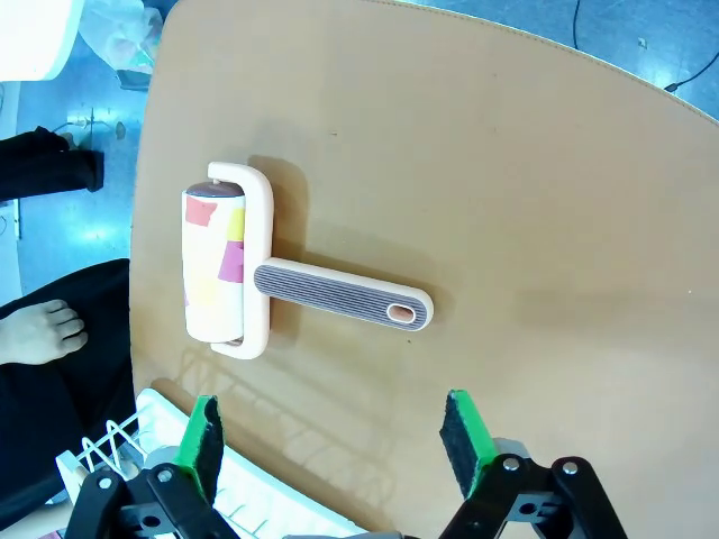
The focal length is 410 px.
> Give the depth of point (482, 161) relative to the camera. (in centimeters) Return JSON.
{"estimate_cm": 19.9}
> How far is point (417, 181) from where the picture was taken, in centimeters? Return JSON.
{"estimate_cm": 21.9}
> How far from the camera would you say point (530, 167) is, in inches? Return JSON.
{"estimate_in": 7.4}
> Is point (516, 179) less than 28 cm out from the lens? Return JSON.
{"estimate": true}
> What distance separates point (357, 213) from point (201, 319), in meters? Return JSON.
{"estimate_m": 0.132}
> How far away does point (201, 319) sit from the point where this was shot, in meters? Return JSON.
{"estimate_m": 0.271}
